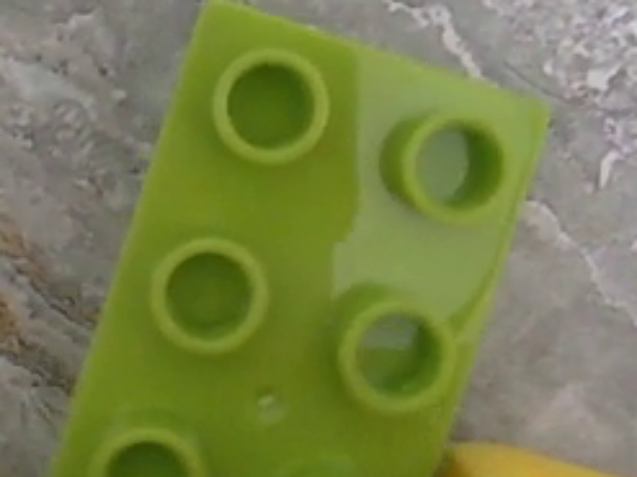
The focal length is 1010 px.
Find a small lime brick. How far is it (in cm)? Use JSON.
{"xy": [315, 253], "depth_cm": 8.3}
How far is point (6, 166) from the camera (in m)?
0.095
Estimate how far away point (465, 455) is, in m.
0.088
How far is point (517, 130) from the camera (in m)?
0.083
